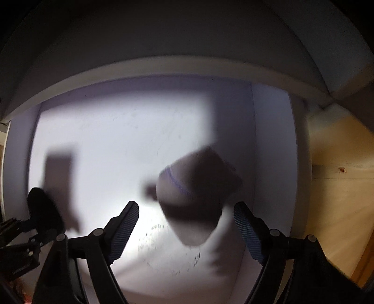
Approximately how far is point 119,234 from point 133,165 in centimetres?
10.1

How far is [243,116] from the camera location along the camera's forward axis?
0.550ft

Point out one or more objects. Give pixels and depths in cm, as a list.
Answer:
- pale grey hat (194, 198): 15.8 cm

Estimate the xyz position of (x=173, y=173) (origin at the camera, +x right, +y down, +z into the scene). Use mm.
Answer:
(-13, 12, 162)

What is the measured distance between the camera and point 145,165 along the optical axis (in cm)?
16.5

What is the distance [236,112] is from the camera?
0.169m

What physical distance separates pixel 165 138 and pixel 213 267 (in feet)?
0.576

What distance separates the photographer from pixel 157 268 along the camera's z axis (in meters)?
0.148

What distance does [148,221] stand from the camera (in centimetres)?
15.6

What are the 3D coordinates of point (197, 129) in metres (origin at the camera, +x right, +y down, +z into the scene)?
(0.014, -0.040, 0.168)

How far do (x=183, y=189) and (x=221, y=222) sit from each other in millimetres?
59

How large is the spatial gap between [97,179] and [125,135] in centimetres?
7.1

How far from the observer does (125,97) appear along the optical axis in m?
0.179

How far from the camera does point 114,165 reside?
166 millimetres

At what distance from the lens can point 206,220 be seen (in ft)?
0.507
